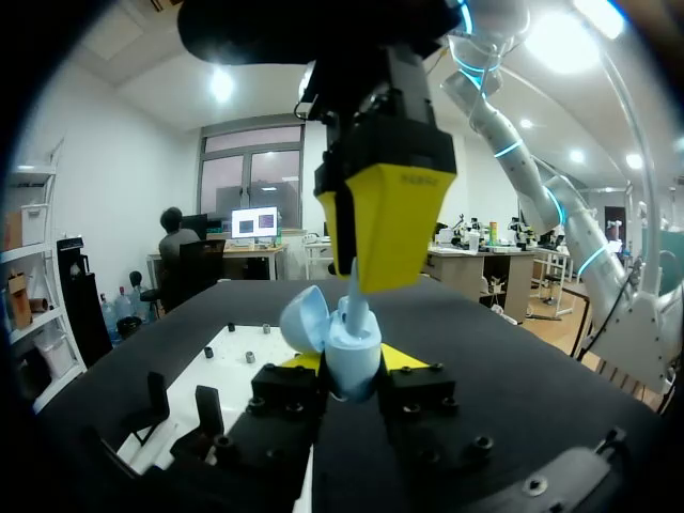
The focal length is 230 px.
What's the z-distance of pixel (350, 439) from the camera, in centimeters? I'd estimate 13.3 cm.
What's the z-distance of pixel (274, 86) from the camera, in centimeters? I'd estimate 172.5 cm.
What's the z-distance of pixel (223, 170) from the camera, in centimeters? I'd estimate 262.3 cm.
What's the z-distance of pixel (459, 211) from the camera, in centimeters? I'd estimate 277.1 cm.
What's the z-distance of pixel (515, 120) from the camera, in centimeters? I'd estimate 194.3 cm.
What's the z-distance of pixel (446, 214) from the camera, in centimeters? I'd estimate 275.5 cm.
